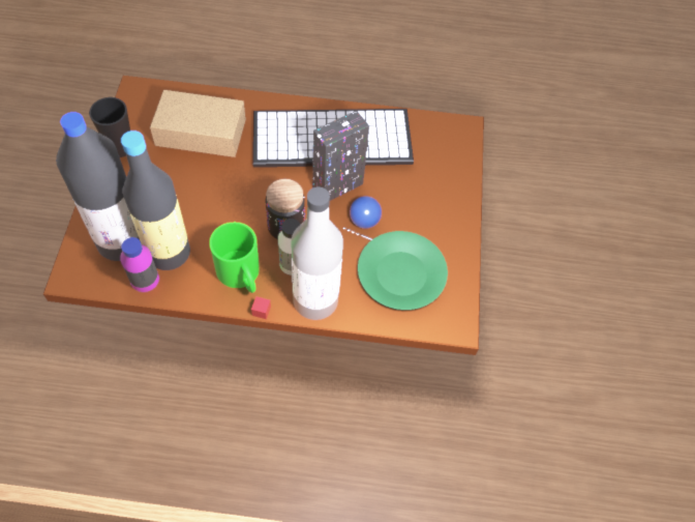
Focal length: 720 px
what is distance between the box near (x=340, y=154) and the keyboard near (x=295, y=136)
Straight line: 18 centimetres.

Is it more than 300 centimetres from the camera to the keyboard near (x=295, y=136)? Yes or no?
No

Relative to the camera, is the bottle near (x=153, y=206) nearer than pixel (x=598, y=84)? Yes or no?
Yes

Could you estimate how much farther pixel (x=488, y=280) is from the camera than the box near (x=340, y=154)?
Around 81 centimetres, I think.

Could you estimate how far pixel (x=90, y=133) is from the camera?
That's 102 centimetres.

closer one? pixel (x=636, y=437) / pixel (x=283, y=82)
Pixel (x=636, y=437) sits closer.

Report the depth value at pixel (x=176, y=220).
I'd estimate 114 centimetres.

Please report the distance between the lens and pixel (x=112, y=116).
Roughly 132 centimetres.

